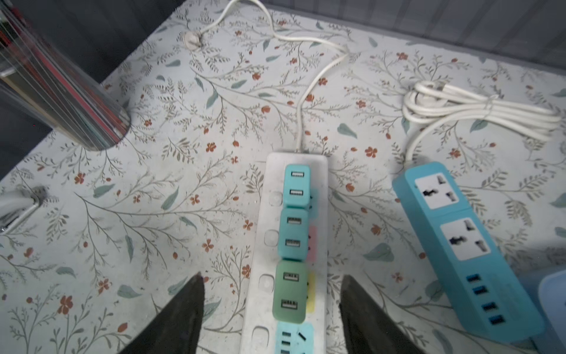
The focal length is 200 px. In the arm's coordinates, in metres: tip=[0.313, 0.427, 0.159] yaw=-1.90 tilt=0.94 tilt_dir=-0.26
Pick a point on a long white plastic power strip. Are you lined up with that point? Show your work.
Long white plastic power strip: pixel (260, 306)
Where the gripper would land if it went straight down: (279, 283)
Error right in the picture ≈ -0.022 m
Error up in the picture ≈ -0.018 m
Picture right, in the arm's axes = (cos(yaw), sin(yaw)) = (cos(-1.90), sin(-1.90)) = (-0.323, -0.946)
Picture up, in the arm's axes = (-sin(yaw), cos(yaw)) = (0.946, -0.323)
Move = error right * picture right + error up * picture up = -0.022 * (-0.323, -0.946) + (-0.018) * (0.946, -0.323) = (-0.010, 0.027) m
Goal = tip + move = (0.313, 0.427) + (-0.010, 0.027) = (0.303, 0.454) m
Length of the move = sqrt((-0.010)^2 + 0.027^2) = 0.029 m
Lined up (within 0.02 m)? 0.029 >= 0.02, so no
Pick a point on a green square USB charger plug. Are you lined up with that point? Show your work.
Green square USB charger plug: pixel (289, 295)
Where the gripper would land if it went straight down: (279, 283)
Error right in the picture ≈ 0.007 m
Error up in the picture ≈ -0.008 m
Picture right, in the arm's axes = (cos(yaw), sin(yaw)) = (cos(-1.90), sin(-1.90)) = (-0.323, -0.946)
Picture up, in the arm's axes = (-sin(yaw), cos(yaw)) = (0.946, -0.323)
Move = error right * picture right + error up * picture up = 0.007 * (-0.323, -0.946) + (-0.008) * (0.946, -0.323) = (-0.010, -0.004) m
Goal = tip + move = (0.313, 0.427) + (-0.010, -0.004) = (0.303, 0.423) m
Length of the move = sqrt((-0.010)^2 + (-0.004)^2) = 0.011 m
Lined up (within 0.02 m)? 0.011 < 0.02, so yes
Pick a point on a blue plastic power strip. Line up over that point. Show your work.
Blue plastic power strip: pixel (459, 239)
Where the gripper would land if it went straight down: (279, 283)
Error right in the picture ≈ 0.179 m
Error up in the picture ≈ 0.036 m
Picture right, in the arm's axes = (cos(yaw), sin(yaw)) = (cos(-1.90), sin(-1.90)) = (-0.323, -0.946)
Picture up, in the arm's axes = (-sin(yaw), cos(yaw)) = (0.946, -0.323)
Move = error right * picture right + error up * picture up = 0.179 * (-0.323, -0.946) + 0.036 * (0.946, -0.323) = (-0.024, -0.181) m
Goal = tip + move = (0.313, 0.427) + (-0.024, -0.181) = (0.289, 0.246) m
Length of the move = sqrt((-0.024)^2 + (-0.181)^2) = 0.183 m
Lined up to begin with (within 0.02 m)? 0.183 >= 0.02, so no
